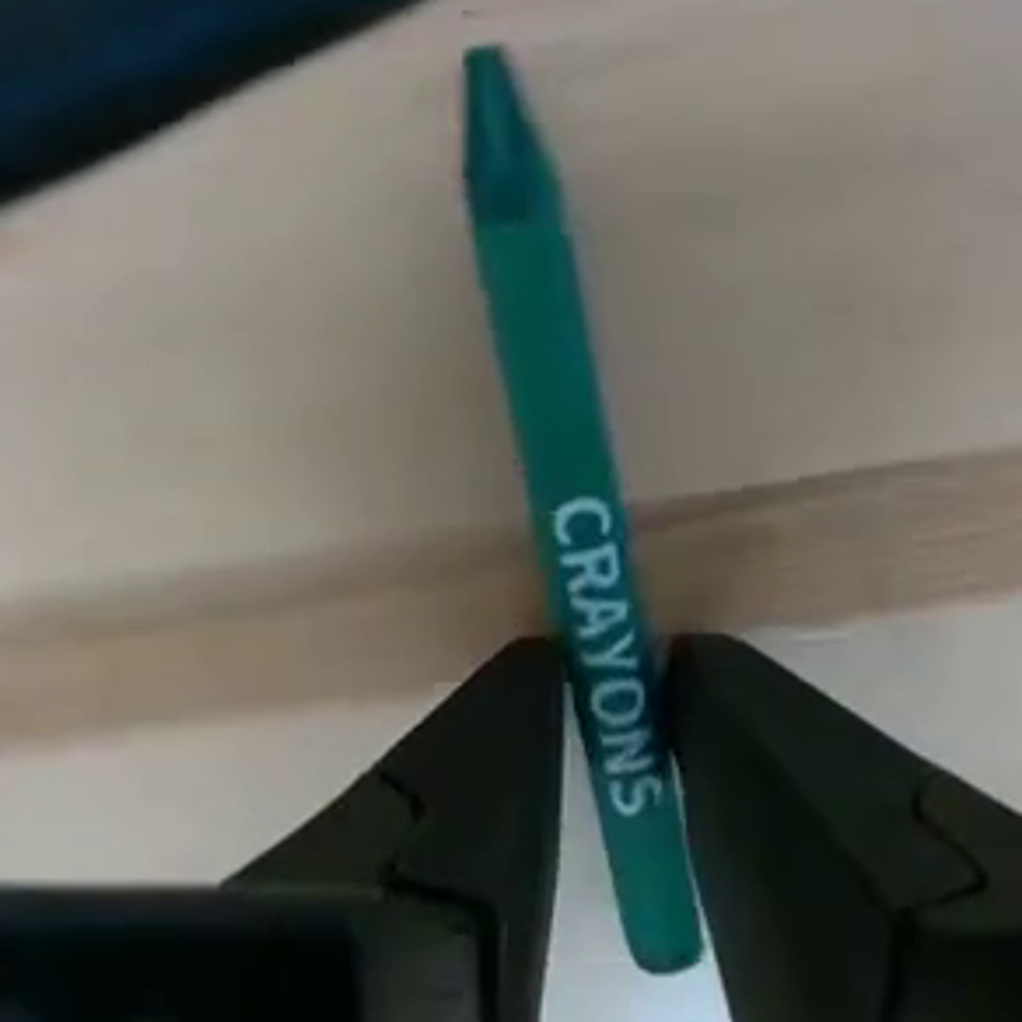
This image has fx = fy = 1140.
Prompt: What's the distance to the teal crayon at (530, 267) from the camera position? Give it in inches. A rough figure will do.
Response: Approx. 4 inches.

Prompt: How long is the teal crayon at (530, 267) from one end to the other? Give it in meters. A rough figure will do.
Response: Approx. 0.08 meters.

